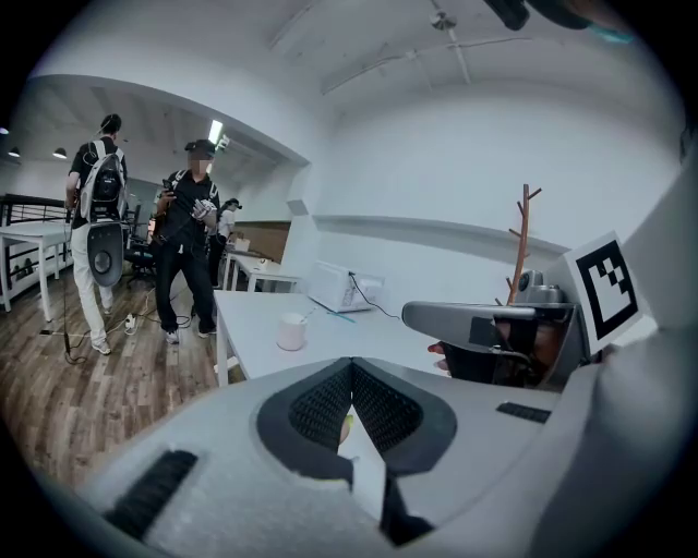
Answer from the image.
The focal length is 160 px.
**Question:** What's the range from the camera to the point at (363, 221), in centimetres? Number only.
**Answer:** 157.1

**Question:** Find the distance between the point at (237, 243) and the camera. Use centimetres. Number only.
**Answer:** 251.1

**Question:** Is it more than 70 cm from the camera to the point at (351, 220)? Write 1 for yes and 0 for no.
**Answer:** 1

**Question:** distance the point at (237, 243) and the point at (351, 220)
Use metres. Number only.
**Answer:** 2.148

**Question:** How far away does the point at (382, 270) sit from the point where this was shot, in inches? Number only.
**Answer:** 55.2

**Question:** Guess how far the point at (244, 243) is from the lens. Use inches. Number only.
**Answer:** 101.8

